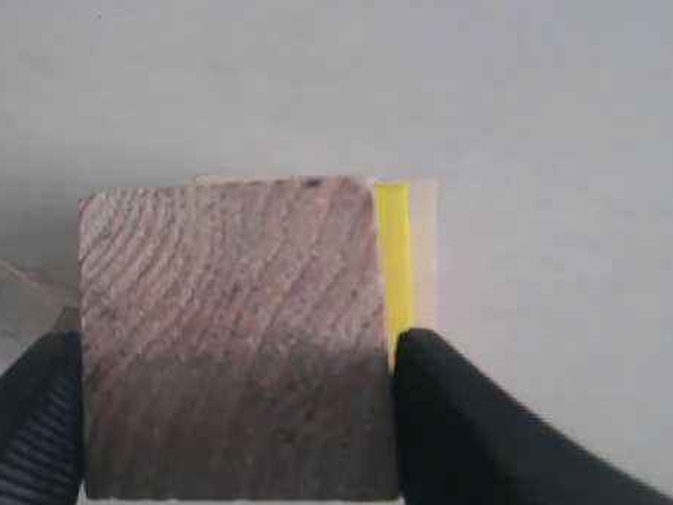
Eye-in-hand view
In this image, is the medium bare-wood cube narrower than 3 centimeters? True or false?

False

